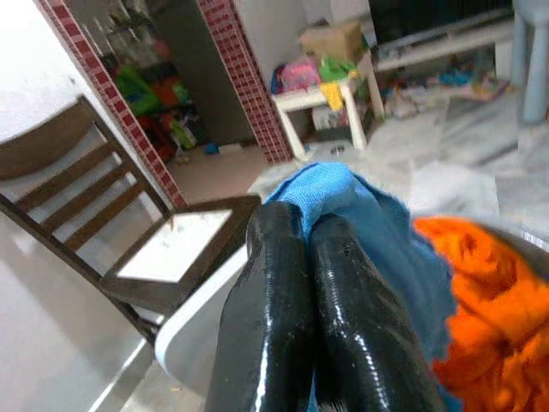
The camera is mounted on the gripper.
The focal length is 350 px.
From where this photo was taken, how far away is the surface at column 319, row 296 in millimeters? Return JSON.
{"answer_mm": 64}
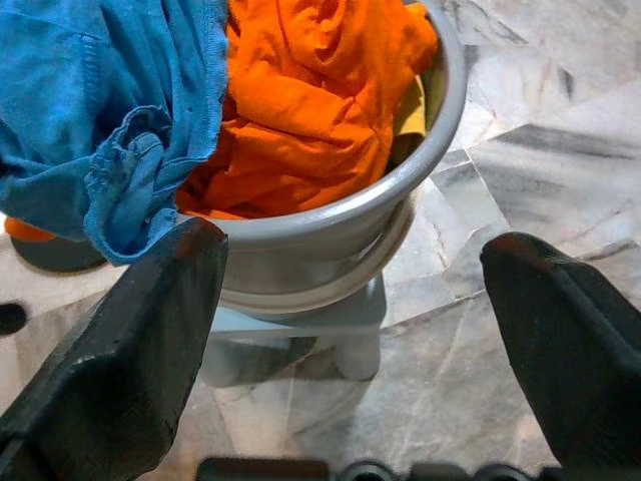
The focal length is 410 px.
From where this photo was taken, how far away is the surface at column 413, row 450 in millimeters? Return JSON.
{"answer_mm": 692}
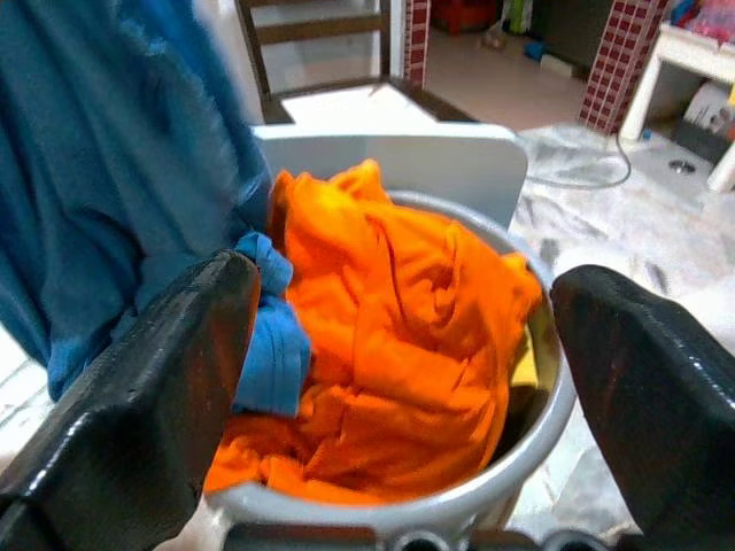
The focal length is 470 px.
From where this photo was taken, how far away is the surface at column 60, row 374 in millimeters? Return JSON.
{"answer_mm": 247}
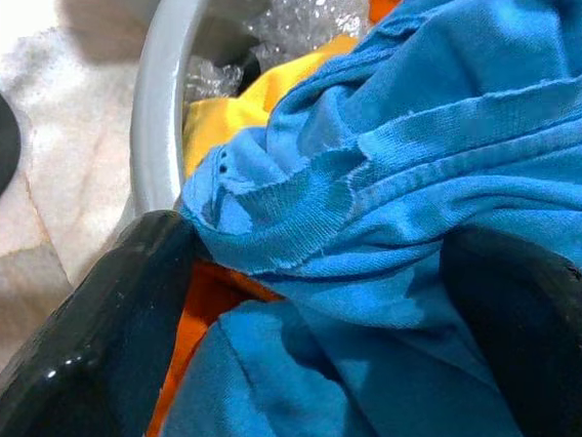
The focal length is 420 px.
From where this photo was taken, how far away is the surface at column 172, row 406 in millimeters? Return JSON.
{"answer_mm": 98}
